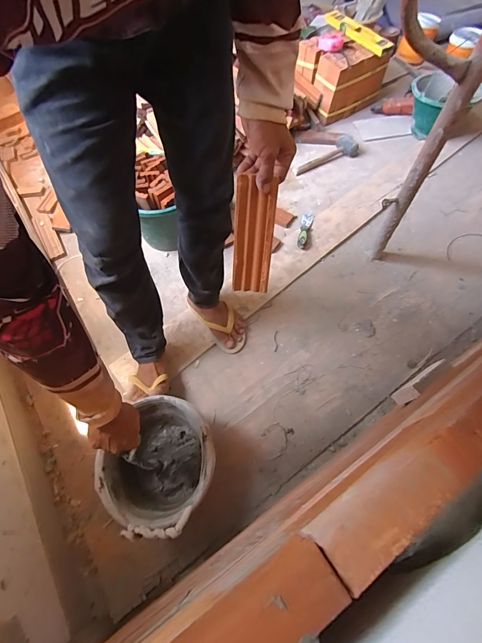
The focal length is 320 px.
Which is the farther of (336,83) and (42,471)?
(336,83)

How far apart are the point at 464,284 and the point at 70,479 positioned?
1.279 meters

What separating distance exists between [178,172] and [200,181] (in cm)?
5.4

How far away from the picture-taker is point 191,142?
0.565m

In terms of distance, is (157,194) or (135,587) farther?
(157,194)

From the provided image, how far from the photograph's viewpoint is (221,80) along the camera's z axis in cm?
52.6

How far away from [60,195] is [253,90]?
352 millimetres

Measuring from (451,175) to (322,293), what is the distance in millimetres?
818

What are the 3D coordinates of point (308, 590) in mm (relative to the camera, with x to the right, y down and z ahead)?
(22, 87, 104)

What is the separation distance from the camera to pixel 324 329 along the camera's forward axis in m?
0.981

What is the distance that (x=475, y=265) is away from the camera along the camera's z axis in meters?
1.063

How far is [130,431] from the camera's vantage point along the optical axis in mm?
577

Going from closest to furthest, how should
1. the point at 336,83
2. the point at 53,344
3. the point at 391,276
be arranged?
1. the point at 53,344
2. the point at 391,276
3. the point at 336,83

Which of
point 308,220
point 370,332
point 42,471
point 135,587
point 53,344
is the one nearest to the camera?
point 53,344

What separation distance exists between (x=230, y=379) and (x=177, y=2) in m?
0.769

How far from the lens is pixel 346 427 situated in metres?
0.834

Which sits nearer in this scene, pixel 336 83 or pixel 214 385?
pixel 214 385

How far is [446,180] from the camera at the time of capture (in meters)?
1.298

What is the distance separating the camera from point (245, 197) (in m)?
0.490

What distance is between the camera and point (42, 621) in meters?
0.536

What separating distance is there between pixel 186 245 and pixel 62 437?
0.608 m

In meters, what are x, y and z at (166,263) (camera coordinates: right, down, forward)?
(-0.262, -0.204, 1.135)

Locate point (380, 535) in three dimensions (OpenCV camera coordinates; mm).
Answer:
(49, 75, 113)
